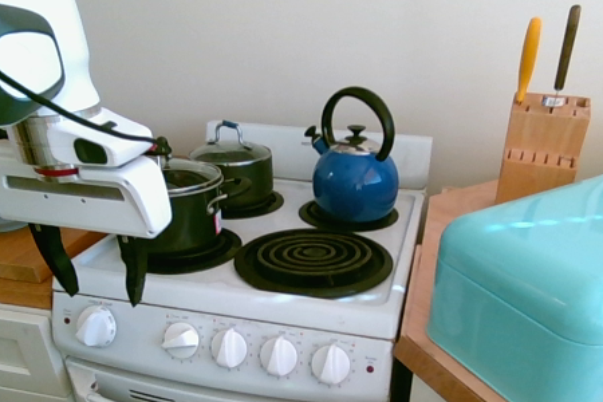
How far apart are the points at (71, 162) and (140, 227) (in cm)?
8.4
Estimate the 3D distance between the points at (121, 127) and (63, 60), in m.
0.08
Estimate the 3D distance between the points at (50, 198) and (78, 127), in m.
0.10
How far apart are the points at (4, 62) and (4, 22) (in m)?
0.03
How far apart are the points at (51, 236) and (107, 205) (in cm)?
10.2
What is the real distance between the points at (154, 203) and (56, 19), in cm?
17.2
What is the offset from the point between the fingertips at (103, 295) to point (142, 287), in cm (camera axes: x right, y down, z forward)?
5.0, -1.0, -1.2
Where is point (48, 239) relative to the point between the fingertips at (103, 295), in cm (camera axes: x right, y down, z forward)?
-4.5, -6.3, -3.6
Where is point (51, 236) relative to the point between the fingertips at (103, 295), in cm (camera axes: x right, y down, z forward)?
-4.2, -6.6, -3.7
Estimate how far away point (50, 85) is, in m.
0.42
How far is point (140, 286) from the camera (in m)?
0.60
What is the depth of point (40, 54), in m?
0.41
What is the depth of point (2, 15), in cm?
37.6
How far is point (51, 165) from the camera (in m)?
0.50
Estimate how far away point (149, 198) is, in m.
0.51
